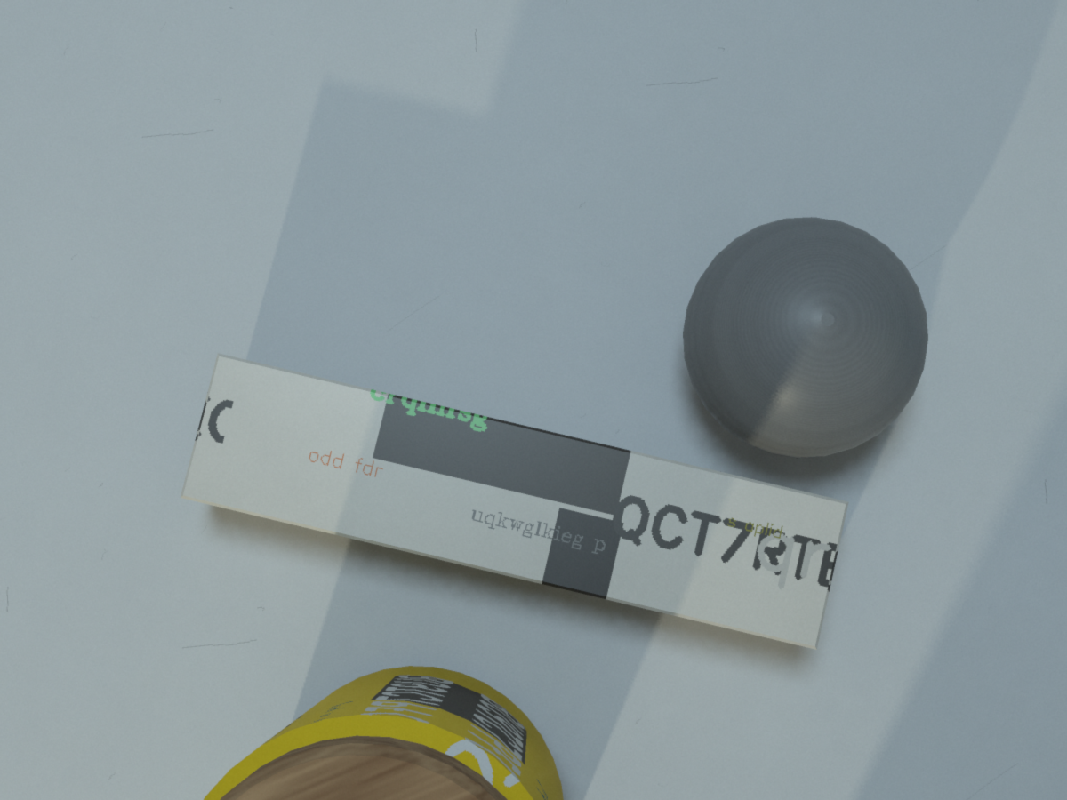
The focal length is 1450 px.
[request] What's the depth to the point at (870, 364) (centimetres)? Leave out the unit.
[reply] 37.1
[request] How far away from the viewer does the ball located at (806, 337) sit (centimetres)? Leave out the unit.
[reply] 36.9
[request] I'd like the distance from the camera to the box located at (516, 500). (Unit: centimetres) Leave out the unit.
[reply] 39.5
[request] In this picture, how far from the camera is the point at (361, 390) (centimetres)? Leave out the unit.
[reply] 39.8
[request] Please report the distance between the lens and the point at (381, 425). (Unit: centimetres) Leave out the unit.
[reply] 39.7
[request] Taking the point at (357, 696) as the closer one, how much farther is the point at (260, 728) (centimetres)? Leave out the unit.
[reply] 7.9
